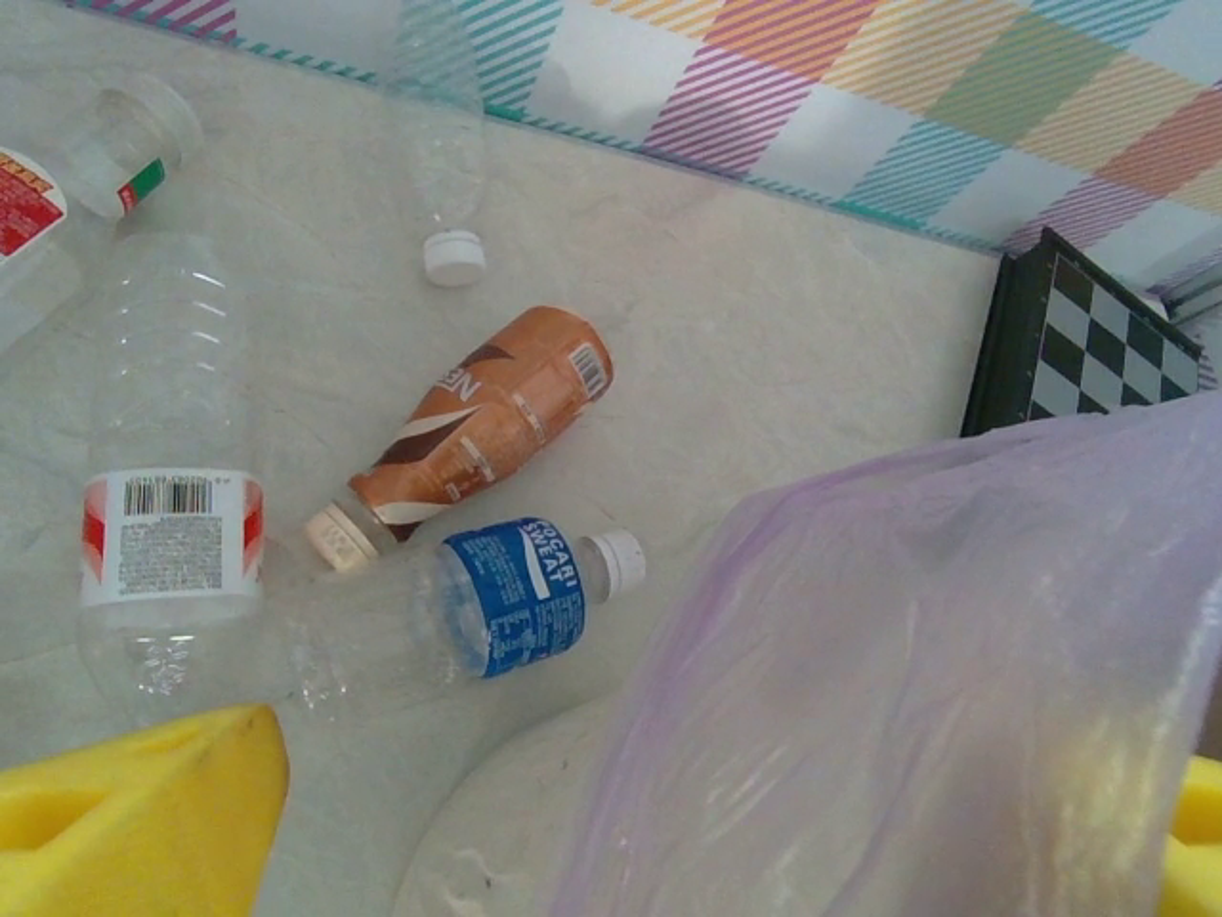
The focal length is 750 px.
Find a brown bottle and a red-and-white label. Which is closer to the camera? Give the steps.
Brown bottle: pixel (527, 383), depth ≈ 34.9 cm
Red-and-white label: pixel (167, 533), depth ≈ 26.9 cm
Comparison: 26.9 < 34.9
Closer to the camera: red-and-white label
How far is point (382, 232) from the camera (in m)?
0.416
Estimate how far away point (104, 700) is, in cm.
29.5
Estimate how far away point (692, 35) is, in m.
0.453
